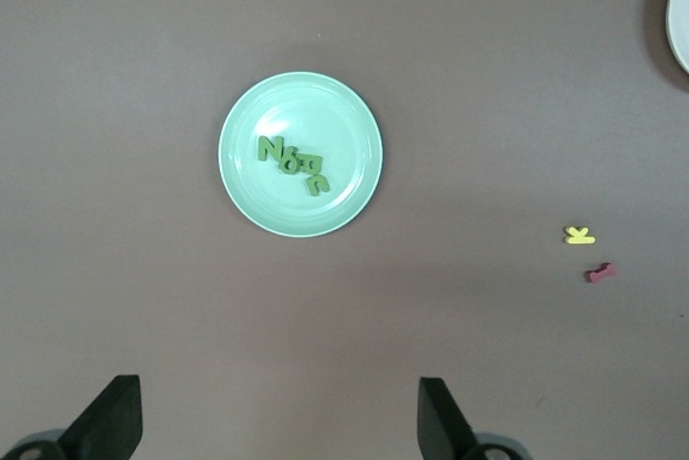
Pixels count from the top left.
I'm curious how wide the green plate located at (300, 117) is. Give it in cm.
19.9 centimetres.

